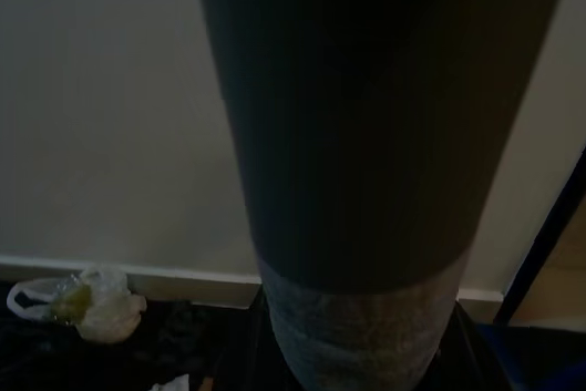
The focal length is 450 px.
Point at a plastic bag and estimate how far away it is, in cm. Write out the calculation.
Location: (93, 300)
Edges: (32, 280), (139, 318)
Span in pixels = sqrt((139 - 32)^2 + (318 - 280)^2) = 114 px
Actual span ≈ 21.1 cm
Distance from the camera = focal length * actual span / span in pixels = 450 * 21.1 / 114 = 83.3 cm
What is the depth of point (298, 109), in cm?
4.5
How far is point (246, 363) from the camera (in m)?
0.066
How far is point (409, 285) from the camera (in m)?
0.055
